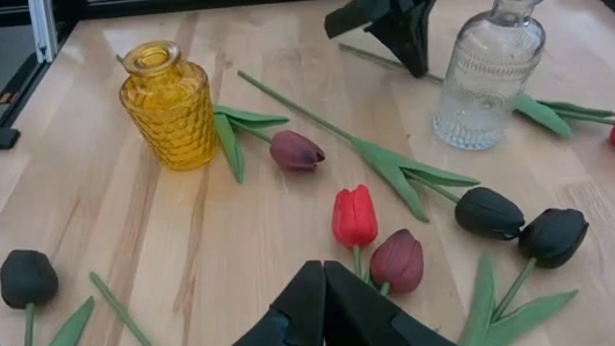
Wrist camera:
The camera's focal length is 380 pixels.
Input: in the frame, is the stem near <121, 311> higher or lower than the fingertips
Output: lower
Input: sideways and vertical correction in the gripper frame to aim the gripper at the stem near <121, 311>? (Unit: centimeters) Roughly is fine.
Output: left 13 centimeters, down 10 centimeters
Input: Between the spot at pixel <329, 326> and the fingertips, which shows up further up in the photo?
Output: the fingertips
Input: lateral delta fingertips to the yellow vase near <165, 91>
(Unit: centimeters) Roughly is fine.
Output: left 11 centimeters
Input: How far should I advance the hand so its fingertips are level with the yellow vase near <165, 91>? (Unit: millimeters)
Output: ~210 millimeters
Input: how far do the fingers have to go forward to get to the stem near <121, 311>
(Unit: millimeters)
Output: ~126 millimeters
